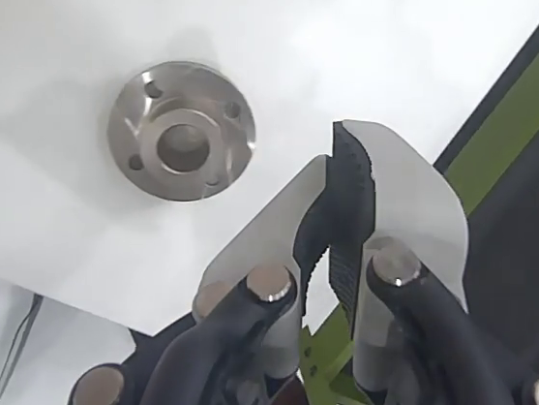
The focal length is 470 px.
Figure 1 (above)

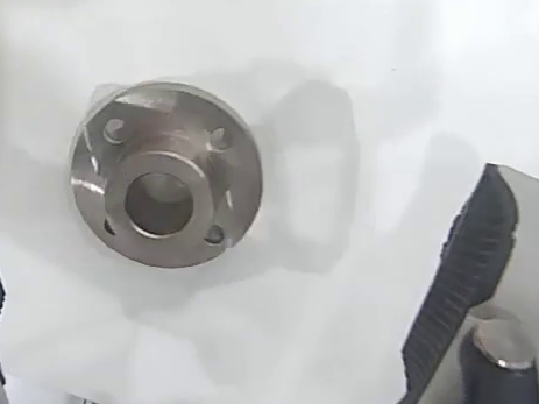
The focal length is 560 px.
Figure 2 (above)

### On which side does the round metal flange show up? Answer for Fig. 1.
Left

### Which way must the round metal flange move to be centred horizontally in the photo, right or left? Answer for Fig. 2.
Right

